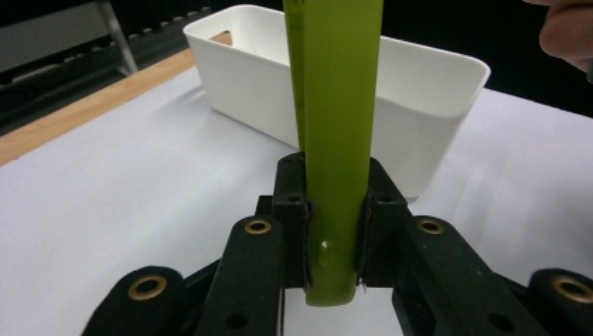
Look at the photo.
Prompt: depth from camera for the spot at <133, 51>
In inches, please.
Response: 76.2

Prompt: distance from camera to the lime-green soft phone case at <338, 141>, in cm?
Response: 7.5

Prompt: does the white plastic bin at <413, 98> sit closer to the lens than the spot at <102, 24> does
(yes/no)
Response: yes

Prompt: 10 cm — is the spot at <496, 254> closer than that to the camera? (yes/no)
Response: no

